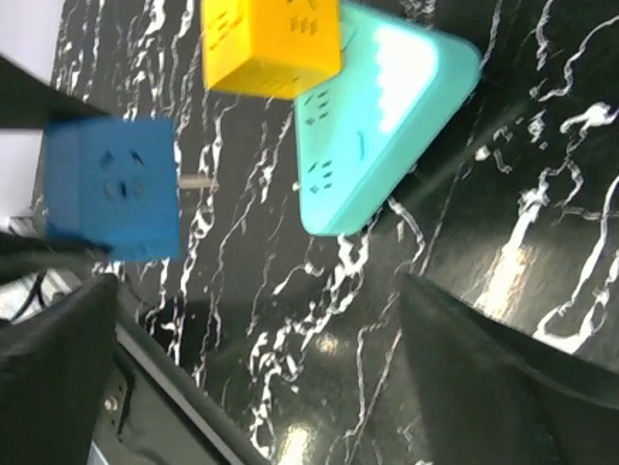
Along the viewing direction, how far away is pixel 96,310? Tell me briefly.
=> I'd estimate 12.1 centimetres.
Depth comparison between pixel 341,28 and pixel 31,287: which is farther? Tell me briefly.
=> Looks like pixel 31,287.
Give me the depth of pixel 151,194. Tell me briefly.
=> It's about 24.5 centimetres away.
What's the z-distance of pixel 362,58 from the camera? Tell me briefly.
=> Maybe 29.6 centimetres.
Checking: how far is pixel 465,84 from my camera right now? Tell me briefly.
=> Somewhere near 26.9 centimetres.
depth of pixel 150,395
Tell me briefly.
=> Around 52.2 centimetres.
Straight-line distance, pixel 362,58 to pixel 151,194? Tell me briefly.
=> Estimated: 13.5 centimetres.
